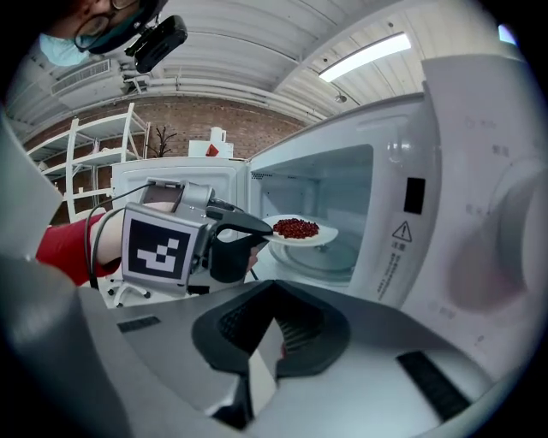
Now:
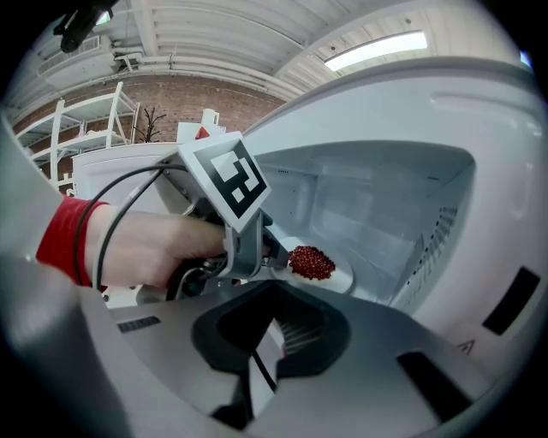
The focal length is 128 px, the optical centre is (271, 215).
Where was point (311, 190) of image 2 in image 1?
[315, 192]
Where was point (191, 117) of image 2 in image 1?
[199, 135]
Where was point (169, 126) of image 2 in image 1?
[179, 144]
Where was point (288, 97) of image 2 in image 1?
[287, 111]
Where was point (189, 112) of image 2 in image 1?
[197, 130]
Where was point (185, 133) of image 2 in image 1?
[195, 151]
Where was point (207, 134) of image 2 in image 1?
[216, 151]
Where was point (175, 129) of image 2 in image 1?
[186, 147]
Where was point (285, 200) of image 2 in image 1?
[295, 202]
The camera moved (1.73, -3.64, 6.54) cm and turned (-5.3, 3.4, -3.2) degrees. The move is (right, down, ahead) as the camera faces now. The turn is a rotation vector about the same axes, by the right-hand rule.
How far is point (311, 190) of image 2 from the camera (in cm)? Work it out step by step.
In image 1: (315, 192)
Lens distortion: small
Without the rotation = (315, 192) rotated by (5.3, -3.4, 3.2) degrees = (309, 182)
Disparity in y = 182 − 190 = -8 px, too small to triangulate
Depth by eye ≈ 35.2 cm
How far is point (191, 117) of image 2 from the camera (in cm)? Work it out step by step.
In image 1: (199, 135)
Lens distortion: too large to triangulate
Depth by eye ≈ 137.3 cm
